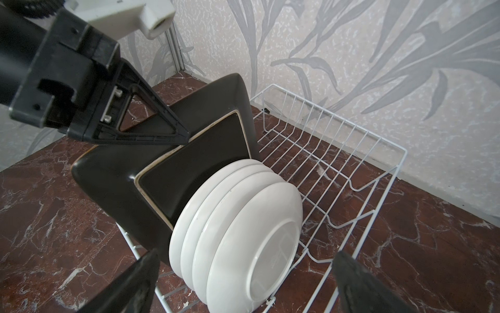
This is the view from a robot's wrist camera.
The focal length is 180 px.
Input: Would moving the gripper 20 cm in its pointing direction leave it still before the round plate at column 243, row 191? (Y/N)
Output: N
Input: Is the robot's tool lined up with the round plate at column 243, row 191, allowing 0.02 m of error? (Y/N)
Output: N
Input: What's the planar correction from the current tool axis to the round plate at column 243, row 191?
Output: right by 0.3 cm; down by 4.7 cm
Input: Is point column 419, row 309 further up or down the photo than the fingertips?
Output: down
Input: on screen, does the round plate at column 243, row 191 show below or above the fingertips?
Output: above
